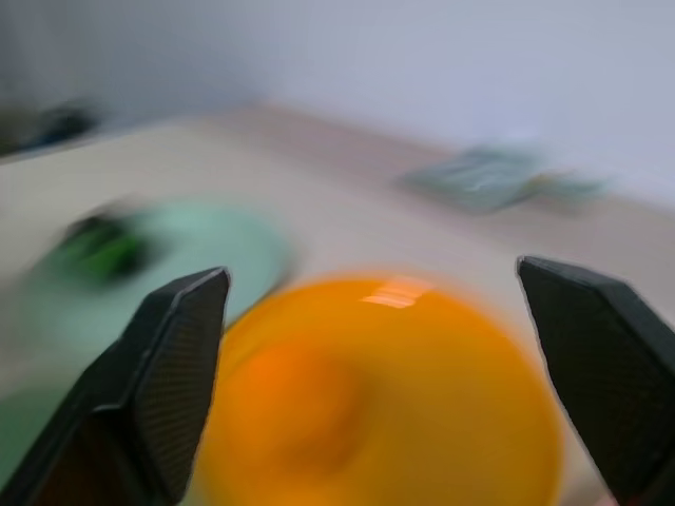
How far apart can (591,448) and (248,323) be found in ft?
0.772

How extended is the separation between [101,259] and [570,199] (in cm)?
46.4

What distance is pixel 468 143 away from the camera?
547 millimetres

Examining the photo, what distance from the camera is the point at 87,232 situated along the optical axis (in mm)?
330

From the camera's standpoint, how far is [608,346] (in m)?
0.068

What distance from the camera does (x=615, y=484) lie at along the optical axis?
6.8 centimetres

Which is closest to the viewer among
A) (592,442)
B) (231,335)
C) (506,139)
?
(592,442)

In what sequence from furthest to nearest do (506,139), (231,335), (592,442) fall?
1. (506,139)
2. (231,335)
3. (592,442)

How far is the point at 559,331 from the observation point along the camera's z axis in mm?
83

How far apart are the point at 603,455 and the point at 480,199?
40.9cm

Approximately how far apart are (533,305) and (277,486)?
167 millimetres

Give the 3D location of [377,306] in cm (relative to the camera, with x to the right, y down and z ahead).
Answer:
(3.3, 4.0, 30.7)

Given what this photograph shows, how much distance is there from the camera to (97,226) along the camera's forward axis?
13.12 inches

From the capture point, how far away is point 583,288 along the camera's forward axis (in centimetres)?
7.4

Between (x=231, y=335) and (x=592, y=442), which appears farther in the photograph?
(x=231, y=335)

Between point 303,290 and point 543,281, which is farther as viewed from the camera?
point 303,290

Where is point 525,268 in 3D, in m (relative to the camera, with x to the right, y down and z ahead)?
(0.045, 0.004, 0.097)

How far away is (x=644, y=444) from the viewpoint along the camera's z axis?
6.2 cm

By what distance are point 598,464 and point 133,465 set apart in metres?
0.077

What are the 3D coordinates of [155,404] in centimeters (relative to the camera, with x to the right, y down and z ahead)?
(-2.6, 2.2, 6.1)

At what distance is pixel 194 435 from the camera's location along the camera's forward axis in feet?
0.244

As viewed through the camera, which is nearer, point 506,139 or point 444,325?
point 444,325

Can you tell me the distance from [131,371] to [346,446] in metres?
0.187
